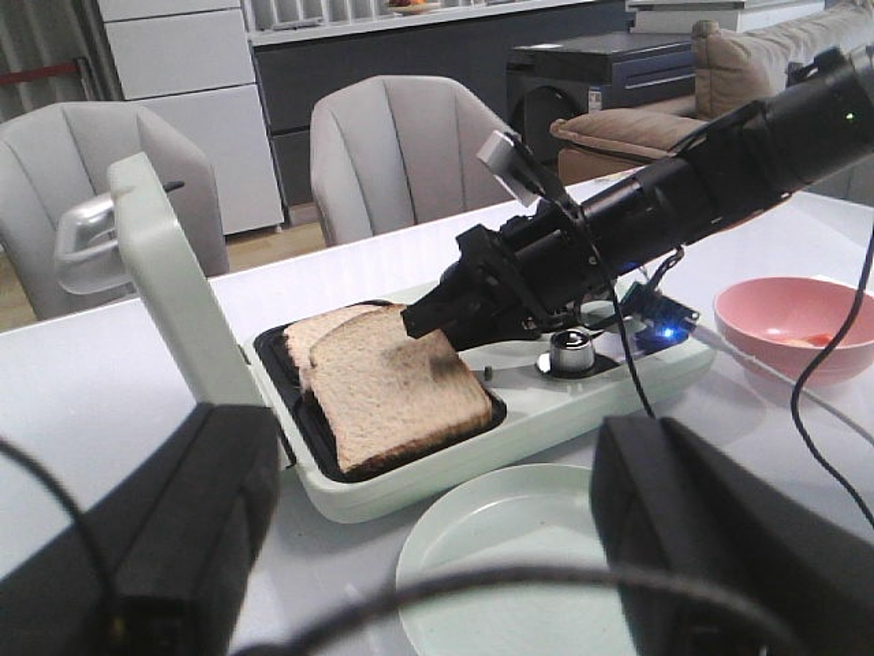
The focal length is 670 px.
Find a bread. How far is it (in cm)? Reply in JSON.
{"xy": [399, 395], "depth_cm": 46.5}
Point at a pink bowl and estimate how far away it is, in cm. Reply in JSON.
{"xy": [781, 320], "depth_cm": 61.5}
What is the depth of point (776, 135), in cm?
37.5
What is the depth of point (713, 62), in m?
1.967
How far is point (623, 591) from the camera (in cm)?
9.5
